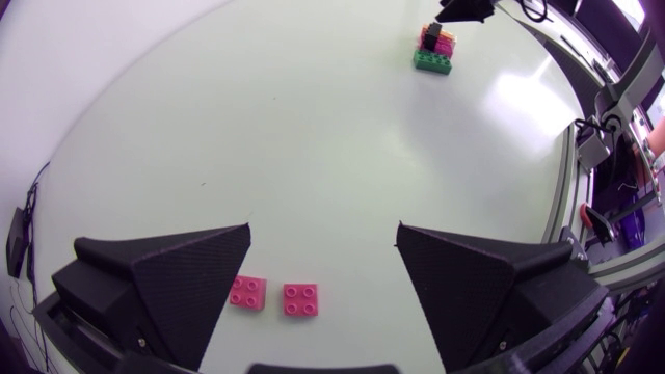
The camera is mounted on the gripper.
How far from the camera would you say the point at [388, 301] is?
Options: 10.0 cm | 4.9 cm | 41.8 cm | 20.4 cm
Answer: 20.4 cm
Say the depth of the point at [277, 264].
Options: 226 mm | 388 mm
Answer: 226 mm
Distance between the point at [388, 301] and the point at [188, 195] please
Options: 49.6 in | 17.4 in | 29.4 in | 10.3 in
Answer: 10.3 in
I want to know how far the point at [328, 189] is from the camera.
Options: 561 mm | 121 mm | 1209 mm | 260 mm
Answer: 260 mm
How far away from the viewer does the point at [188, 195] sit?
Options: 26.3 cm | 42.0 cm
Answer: 26.3 cm
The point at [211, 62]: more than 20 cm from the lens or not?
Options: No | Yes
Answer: Yes
